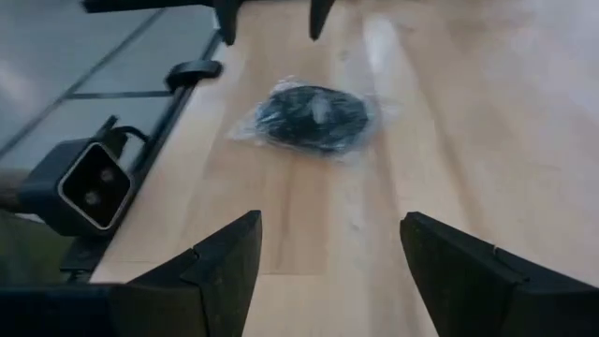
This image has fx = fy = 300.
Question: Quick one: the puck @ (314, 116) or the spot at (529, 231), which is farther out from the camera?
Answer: It would be the puck @ (314, 116).

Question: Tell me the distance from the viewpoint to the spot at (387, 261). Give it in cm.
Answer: Roughly 16.6 centimetres.

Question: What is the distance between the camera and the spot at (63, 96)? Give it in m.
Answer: I'd say 1.769 metres.

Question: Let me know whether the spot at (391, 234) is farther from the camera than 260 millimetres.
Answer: No

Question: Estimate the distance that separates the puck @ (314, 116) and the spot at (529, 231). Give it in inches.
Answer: They're about 6.3 inches apart.

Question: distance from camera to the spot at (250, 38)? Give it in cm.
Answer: 37.8 centimetres or so.

